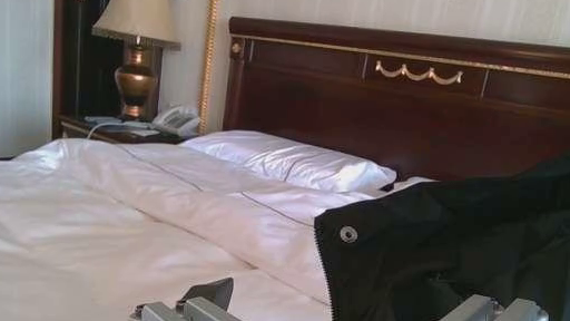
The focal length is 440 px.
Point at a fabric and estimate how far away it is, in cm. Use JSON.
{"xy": [301, 164], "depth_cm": 162.8}
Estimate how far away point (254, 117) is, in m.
2.174
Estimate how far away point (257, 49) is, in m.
2.088
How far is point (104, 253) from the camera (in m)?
0.804
